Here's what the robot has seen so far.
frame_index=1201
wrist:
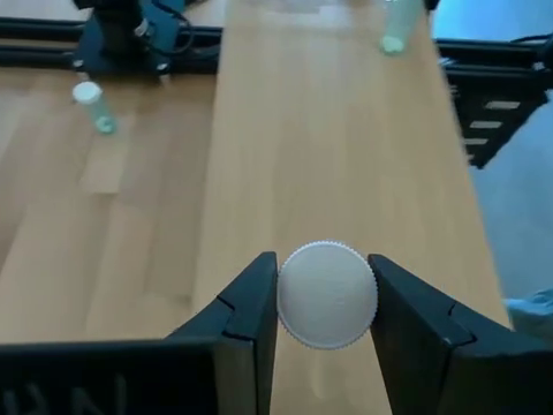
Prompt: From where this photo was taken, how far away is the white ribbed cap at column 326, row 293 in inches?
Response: About 4 inches

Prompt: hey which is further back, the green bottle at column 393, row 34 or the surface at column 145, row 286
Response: The surface at column 145, row 286

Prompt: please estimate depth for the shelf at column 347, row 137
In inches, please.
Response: About 11 inches

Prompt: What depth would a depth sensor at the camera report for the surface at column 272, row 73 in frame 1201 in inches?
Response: About 13 inches

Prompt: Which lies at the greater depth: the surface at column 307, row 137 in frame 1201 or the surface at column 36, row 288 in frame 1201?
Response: The surface at column 36, row 288 in frame 1201

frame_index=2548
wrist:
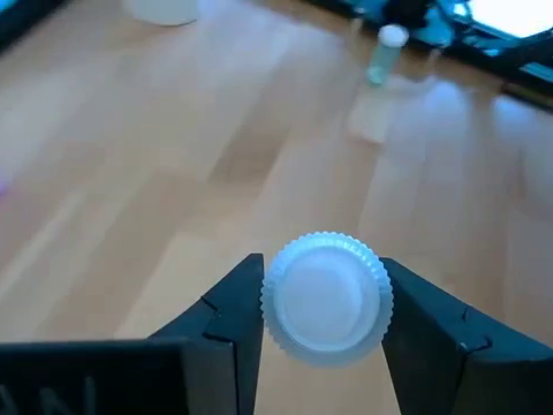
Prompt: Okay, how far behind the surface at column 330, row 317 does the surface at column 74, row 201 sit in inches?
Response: About 9 inches

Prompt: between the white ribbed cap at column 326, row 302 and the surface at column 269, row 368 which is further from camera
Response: The surface at column 269, row 368

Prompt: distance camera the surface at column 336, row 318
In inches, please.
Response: About 3 inches

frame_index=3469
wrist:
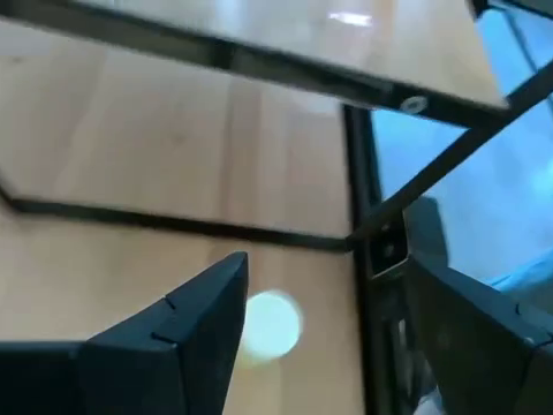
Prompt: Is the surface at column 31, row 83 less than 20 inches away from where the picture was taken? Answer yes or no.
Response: Yes

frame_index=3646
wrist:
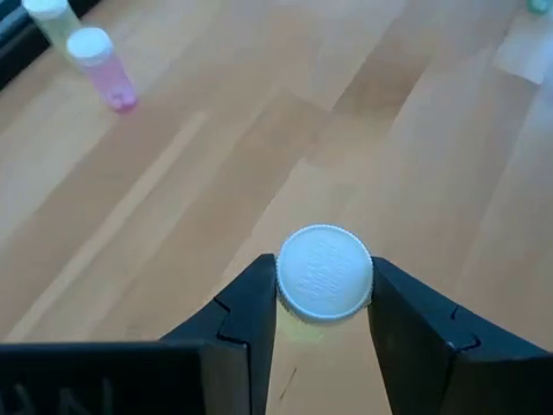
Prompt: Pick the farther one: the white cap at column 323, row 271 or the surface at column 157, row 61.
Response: The surface at column 157, row 61

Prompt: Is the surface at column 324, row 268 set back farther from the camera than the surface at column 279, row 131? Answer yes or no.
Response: No

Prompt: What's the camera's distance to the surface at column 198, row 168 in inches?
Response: About 11 inches

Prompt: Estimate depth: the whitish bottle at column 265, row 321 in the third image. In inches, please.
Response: About 6 inches

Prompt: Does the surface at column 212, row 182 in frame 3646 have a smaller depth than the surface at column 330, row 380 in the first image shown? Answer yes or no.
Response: No

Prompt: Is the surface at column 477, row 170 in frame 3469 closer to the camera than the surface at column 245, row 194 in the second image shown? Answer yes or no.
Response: No

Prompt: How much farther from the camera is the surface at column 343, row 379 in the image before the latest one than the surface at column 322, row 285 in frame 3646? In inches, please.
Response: 5 inches

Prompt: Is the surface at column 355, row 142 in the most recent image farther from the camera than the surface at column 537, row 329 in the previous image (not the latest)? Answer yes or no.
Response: Yes

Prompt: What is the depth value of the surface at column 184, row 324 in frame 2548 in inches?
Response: About 3 inches

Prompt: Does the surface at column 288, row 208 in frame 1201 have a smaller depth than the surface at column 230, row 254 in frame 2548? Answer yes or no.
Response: Yes

